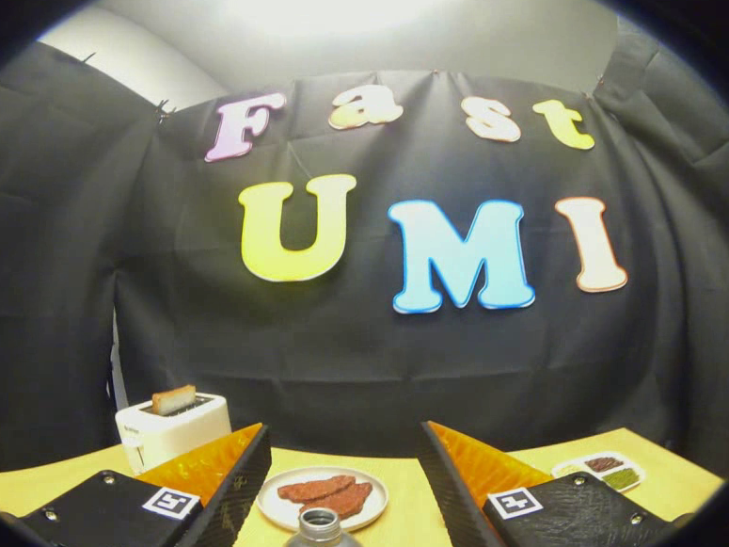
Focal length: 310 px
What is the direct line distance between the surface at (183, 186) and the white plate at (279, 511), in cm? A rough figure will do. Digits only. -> 102
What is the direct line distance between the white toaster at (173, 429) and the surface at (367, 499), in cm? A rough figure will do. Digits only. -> 31
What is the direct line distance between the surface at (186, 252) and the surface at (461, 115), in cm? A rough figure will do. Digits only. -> 93
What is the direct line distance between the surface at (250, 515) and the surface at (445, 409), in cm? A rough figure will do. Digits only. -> 47
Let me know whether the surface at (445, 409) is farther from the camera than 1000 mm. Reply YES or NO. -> NO
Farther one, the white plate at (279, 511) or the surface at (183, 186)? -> surface at (183, 186)
